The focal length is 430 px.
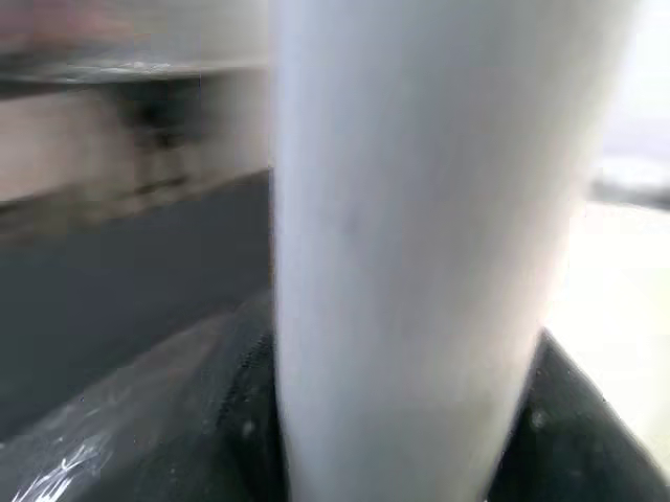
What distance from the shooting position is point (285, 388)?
0.200 feet

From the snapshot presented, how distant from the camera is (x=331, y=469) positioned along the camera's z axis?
0.198ft

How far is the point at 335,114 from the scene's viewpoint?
4.9 cm

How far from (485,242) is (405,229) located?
0.010m

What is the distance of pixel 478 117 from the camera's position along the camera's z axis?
0.152 ft

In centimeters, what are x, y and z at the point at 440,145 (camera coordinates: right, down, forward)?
(1.2, -1.1, 4.7)

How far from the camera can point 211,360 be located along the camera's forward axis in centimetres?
6.0

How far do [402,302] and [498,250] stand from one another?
0.014 m

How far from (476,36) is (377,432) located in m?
0.050

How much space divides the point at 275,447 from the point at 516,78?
0.058 meters

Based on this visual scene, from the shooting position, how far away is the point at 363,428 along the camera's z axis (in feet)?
0.187

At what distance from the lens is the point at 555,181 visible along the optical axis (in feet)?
0.173

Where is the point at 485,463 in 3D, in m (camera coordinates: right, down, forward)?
(0.021, 0.031, 0.060)

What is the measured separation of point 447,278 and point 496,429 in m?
0.023

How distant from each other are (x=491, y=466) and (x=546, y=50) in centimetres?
5.6

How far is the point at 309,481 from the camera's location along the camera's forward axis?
63mm

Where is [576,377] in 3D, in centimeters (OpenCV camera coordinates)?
(3.6, 1.9, 6.2)

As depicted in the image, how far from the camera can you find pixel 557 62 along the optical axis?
0.149 ft
